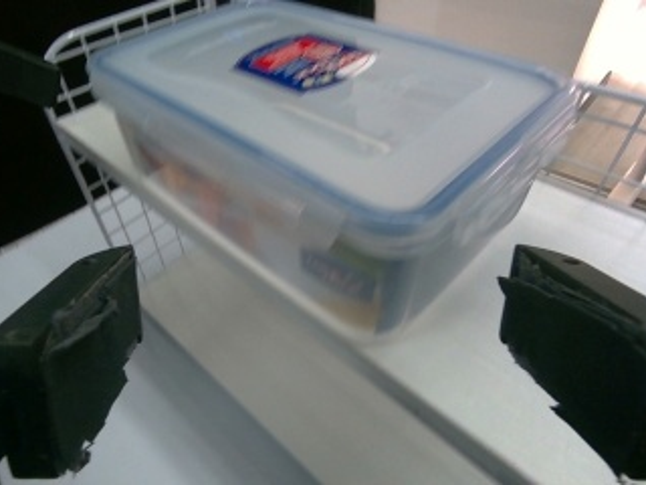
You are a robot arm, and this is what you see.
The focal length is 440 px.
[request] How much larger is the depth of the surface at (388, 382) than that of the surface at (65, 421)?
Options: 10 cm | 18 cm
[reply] 10 cm
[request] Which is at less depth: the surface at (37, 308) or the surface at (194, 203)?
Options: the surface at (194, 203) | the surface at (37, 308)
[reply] the surface at (37, 308)
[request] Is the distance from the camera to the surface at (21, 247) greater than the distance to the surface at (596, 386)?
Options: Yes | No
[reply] Yes
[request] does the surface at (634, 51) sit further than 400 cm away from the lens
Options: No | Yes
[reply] No
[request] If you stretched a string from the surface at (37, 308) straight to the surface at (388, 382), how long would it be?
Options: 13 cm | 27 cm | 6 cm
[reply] 13 cm
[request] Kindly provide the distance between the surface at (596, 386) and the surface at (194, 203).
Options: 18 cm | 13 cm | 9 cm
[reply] 18 cm
